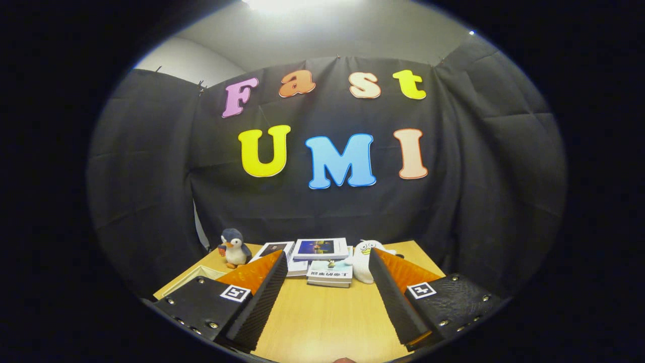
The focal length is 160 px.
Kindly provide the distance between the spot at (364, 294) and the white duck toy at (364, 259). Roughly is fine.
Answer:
0.15 m
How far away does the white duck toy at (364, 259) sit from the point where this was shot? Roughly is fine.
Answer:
0.53 m
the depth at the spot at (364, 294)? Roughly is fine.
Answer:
0.45 m
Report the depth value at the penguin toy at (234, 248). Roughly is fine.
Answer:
0.60 m
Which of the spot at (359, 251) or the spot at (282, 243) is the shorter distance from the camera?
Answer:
the spot at (359, 251)
